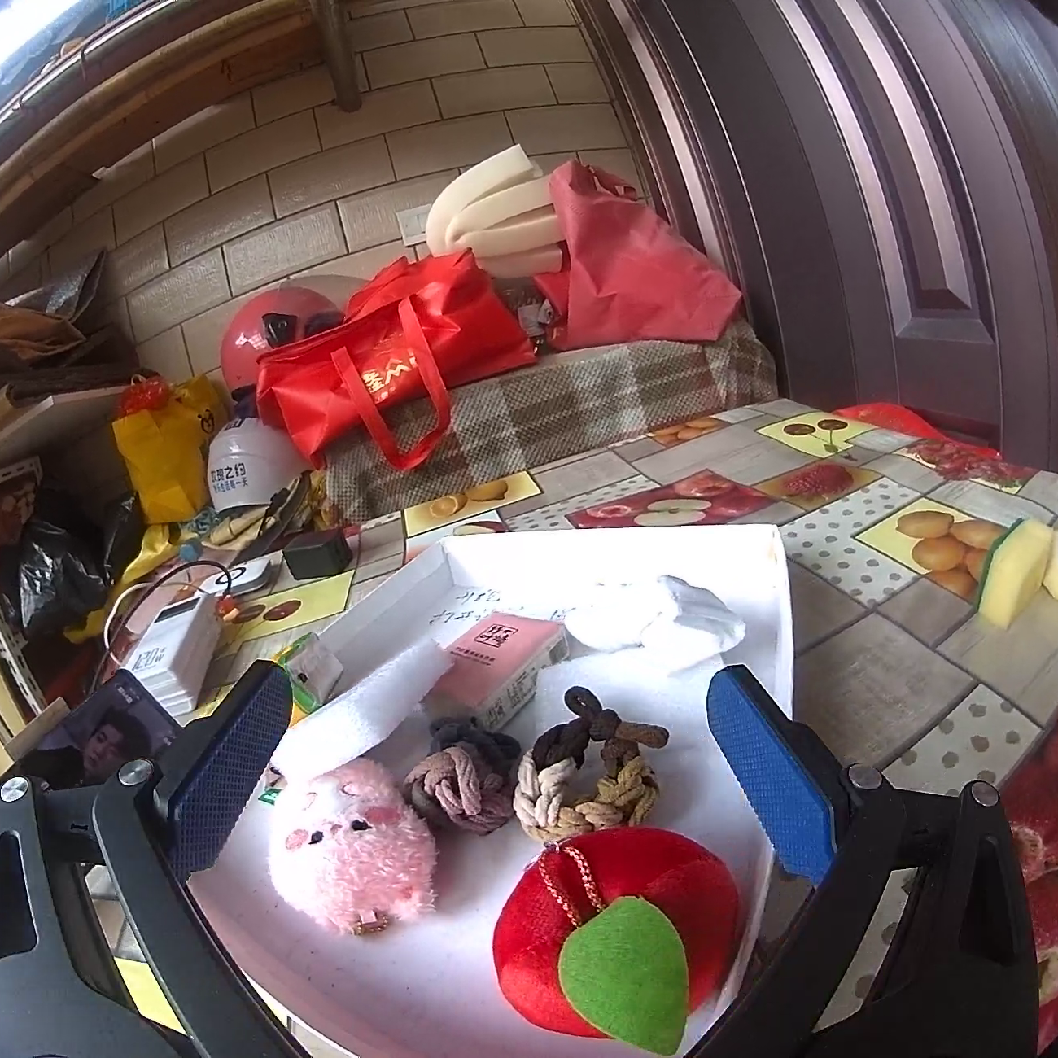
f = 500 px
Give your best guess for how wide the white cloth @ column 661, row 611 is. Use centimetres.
Around 3.5 centimetres
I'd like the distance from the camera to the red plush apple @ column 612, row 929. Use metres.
Around 0.085 metres
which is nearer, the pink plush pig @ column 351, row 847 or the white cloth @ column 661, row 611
The pink plush pig
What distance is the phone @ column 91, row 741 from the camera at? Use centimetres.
Around 19.8 centimetres
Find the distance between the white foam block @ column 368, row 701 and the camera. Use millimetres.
Around 166 millimetres
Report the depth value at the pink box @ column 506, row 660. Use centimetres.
Around 24.0 centimetres
